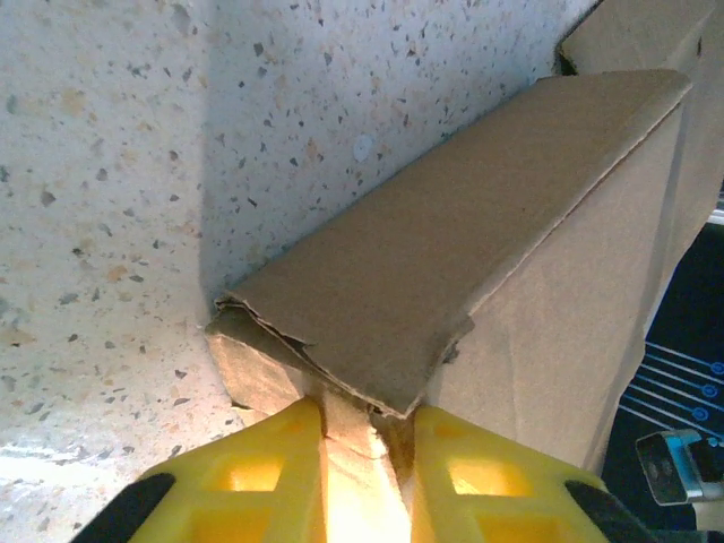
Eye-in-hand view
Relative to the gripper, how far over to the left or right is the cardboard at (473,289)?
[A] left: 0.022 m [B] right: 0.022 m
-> B
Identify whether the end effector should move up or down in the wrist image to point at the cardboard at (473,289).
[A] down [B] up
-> B
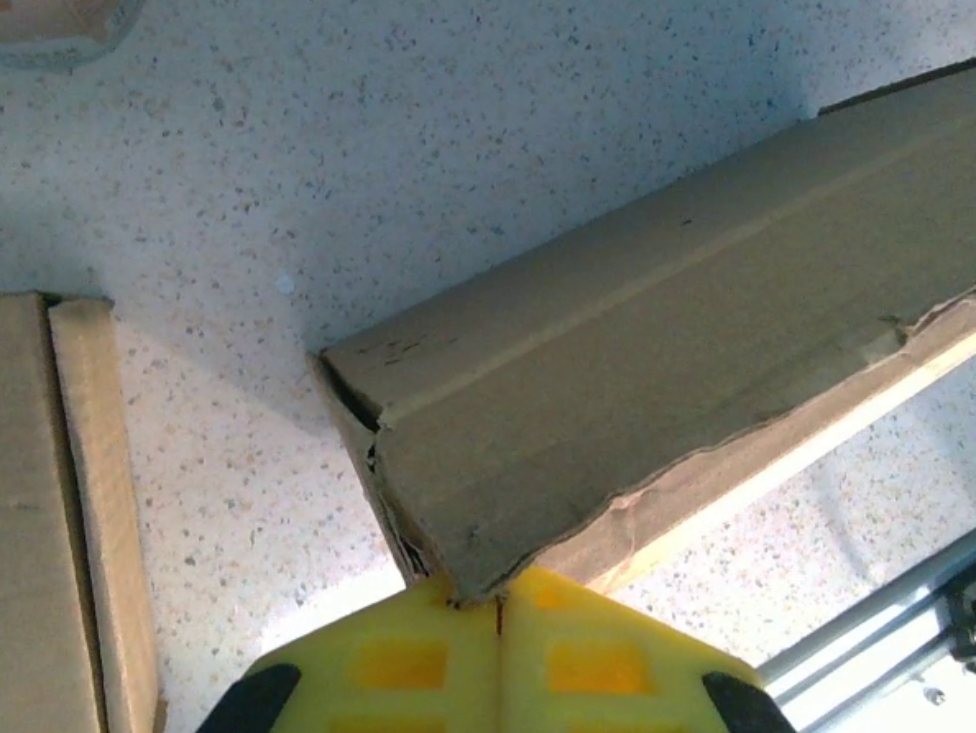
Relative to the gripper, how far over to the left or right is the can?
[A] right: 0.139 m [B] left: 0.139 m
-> B
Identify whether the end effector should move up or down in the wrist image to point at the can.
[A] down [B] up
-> B
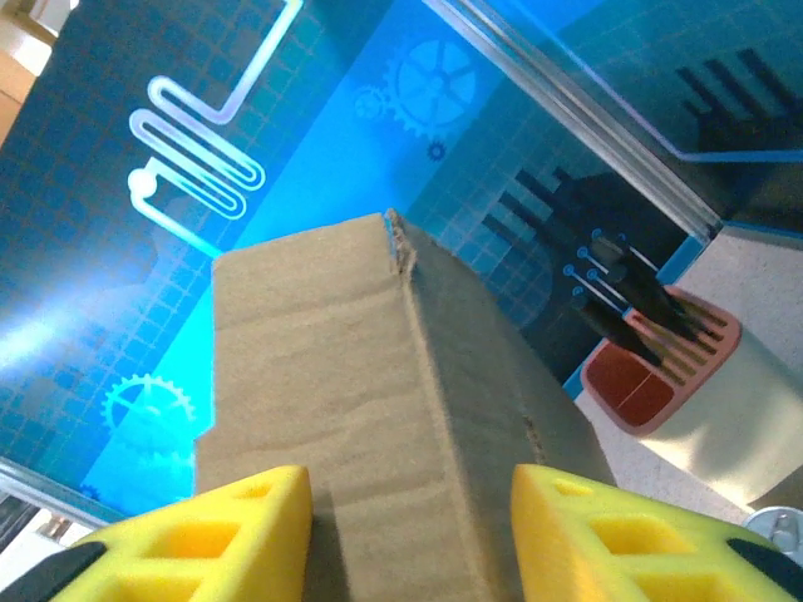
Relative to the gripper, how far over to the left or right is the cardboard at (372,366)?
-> left: 0.009 m
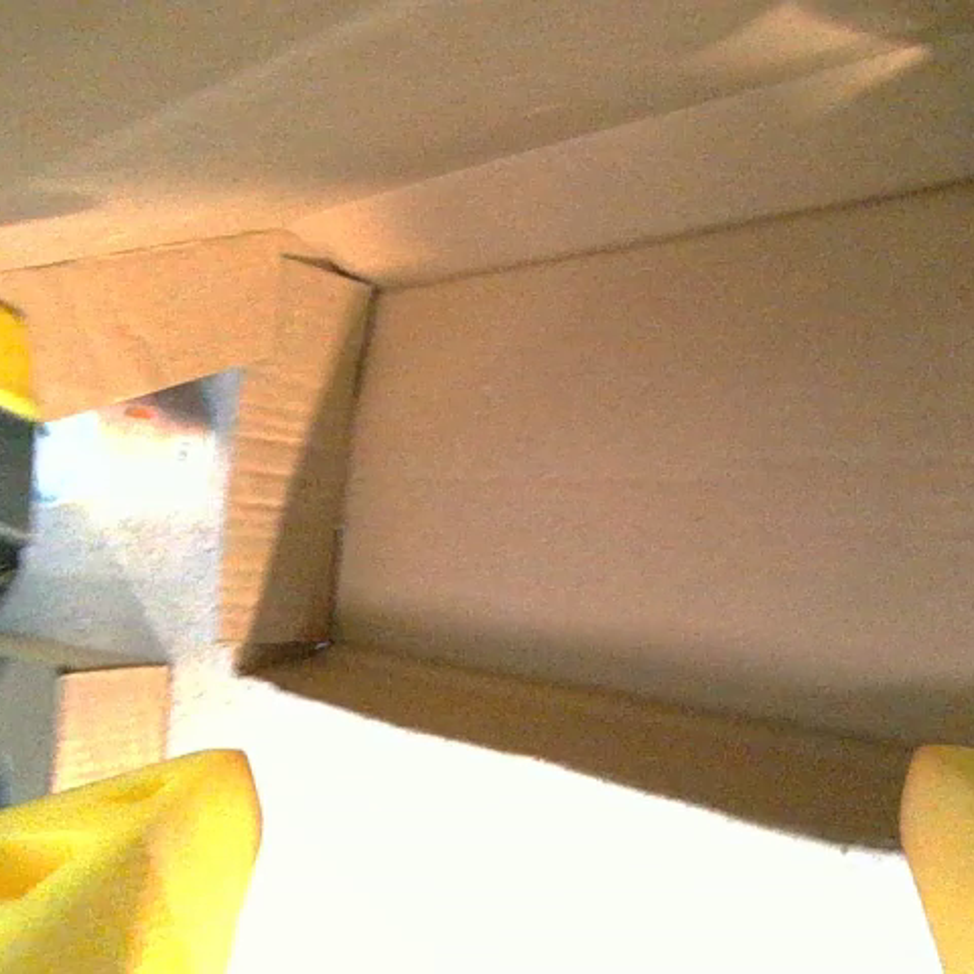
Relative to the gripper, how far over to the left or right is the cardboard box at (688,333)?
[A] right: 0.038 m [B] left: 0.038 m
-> A
